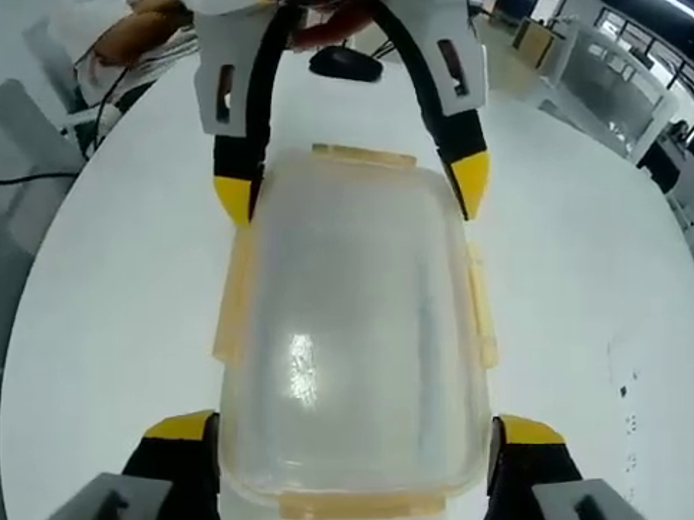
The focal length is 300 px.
Q: What distance is the container at (355, 335) from the camera at? No need to be exact. Write numbers in words.
A: Fifteen centimetres.
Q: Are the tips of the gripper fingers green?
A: No, they're yellow.
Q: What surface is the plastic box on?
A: It is on a white tabletop with a curved edge.
Q: I want the depth gap: how far behind pixel (160, 302) is the table at (578, 277)? No need to be exact. Write numbers in words.
A: Six centimetres.
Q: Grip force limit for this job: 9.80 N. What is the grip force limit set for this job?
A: 9.80 N
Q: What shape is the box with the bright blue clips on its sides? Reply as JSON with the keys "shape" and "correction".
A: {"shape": "rectangular with rounded corners", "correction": "The clips are yellowish, not bright blue."}
